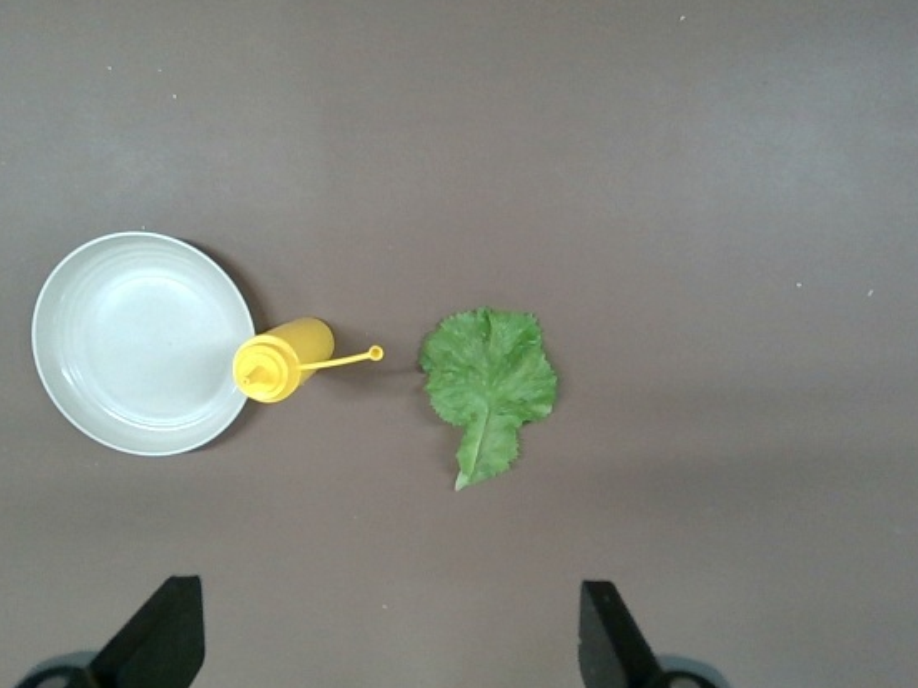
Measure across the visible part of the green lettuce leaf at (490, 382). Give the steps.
Physical span: about 14.1 cm
Edges: (469, 312), (514, 459)
Apparent span = sqrt((514 - 469)^2 + (459 - 312)^2) = 154 px
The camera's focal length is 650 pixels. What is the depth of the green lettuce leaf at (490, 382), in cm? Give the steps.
Depth = focal length * physical span / apparent span = 650 * 14.1 / 154 = 59.5 cm
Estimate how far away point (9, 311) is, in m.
0.583
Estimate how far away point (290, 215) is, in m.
0.564
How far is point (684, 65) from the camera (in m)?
0.538
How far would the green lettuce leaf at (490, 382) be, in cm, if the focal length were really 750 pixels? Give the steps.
Depth = focal length * physical span / apparent span = 750 * 14.1 / 154 = 68.7 cm
